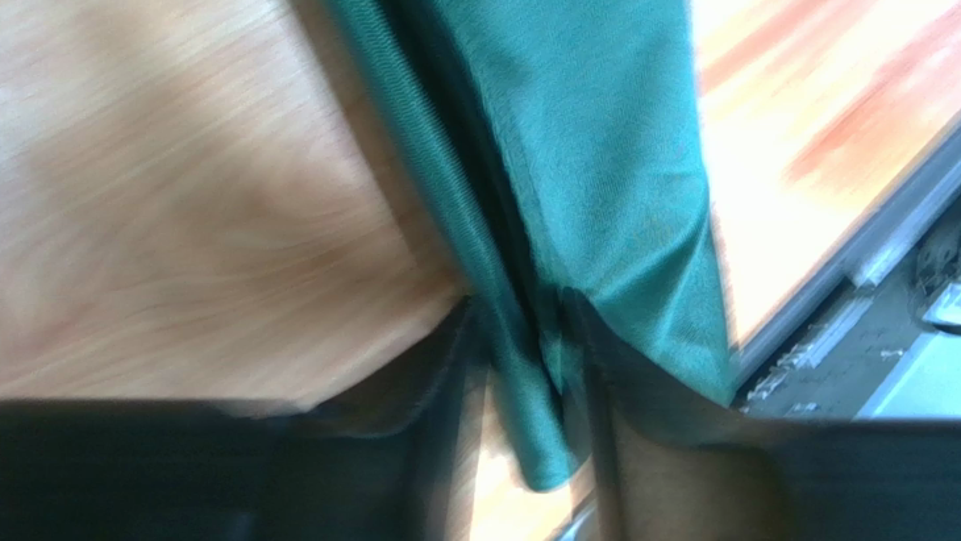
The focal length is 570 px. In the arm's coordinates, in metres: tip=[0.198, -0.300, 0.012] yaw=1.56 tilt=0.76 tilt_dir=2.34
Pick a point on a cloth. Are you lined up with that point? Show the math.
Cloth: pixel (510, 11)
Going straight down, the gripper lands at: (508, 288)
Offset right in the picture ≈ 0.001 m
Offset up in the picture ≈ 0.071 m
Picture right, in the arm's axes = (cos(yaw), sin(yaw)) = (cos(1.56), sin(1.56)) = (0.011, 1.000)
Picture up, in the arm's axes = (-sin(yaw), cos(yaw)) = (-1.000, 0.011)
Move = offset right * picture right + offset up * picture up = 0.001 * (0.011, 1.000) + 0.071 * (-1.000, 0.011) = (-0.071, 0.002) m
Target = tip + move = (0.198, -0.300) + (-0.071, 0.002) = (0.127, -0.298) m
Length of the move = sqrt((-0.071)^2 + 0.002^2) = 0.071 m
Lined up (within 0.02 m)? 0.071 >= 0.02, so no
